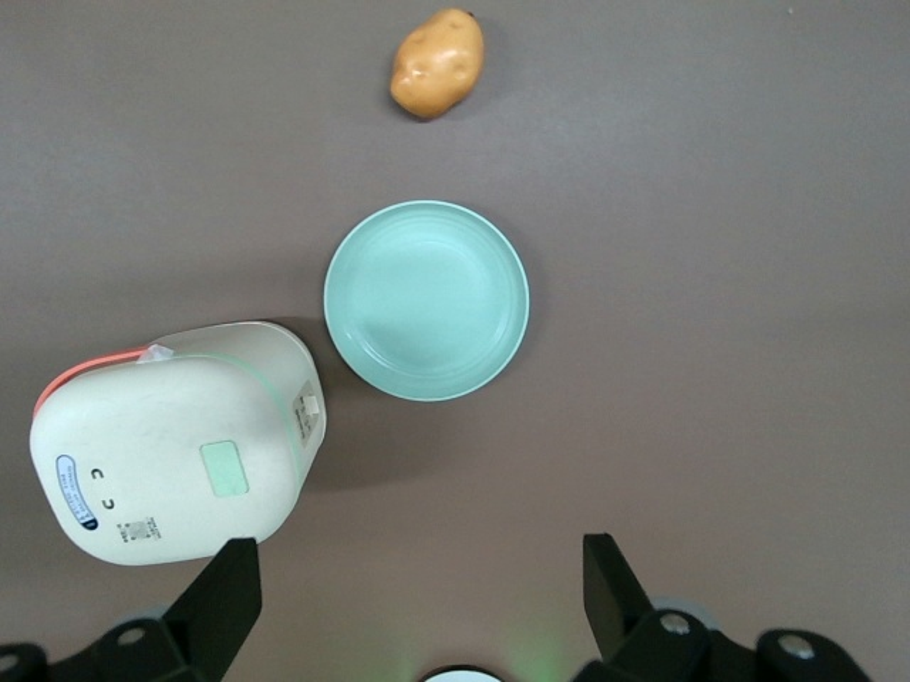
**Scanning the image right to left, which of the potato at [437, 70] or the button at [219, 455] would the arm reach last?**
the button

**Cutting the print down the middle and keeping only the right piece, would you still have most of the button at [219, 455]?**
no

